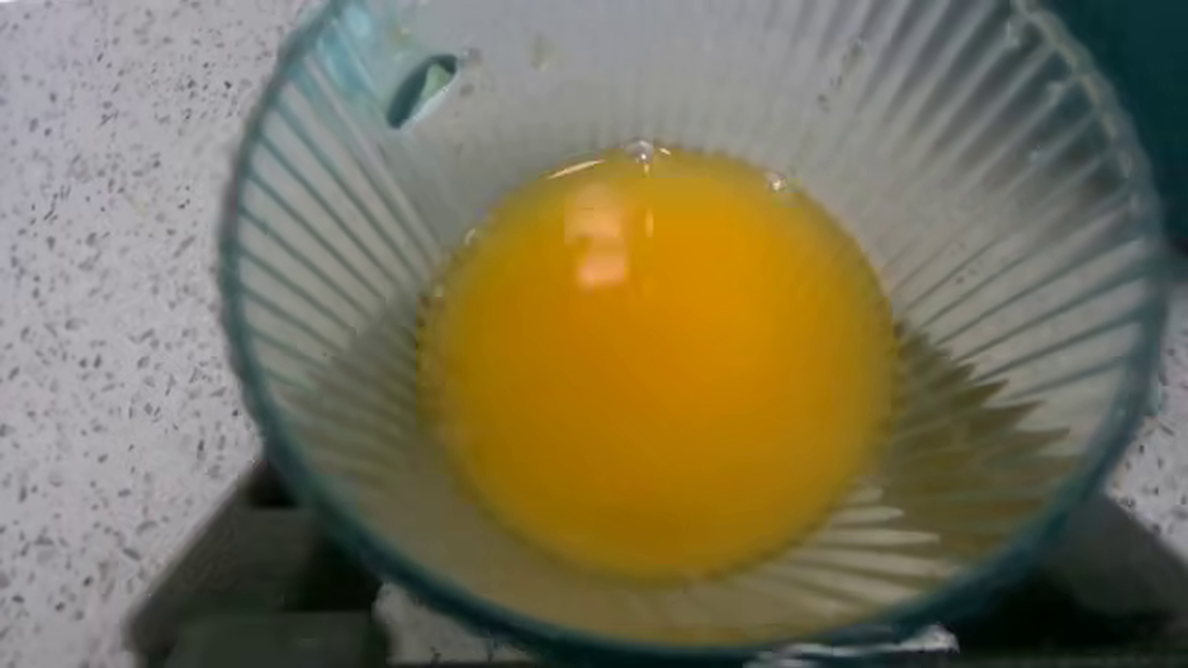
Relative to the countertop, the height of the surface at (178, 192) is 0.0 centimeters.
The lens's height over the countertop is 15.3 centimeters.
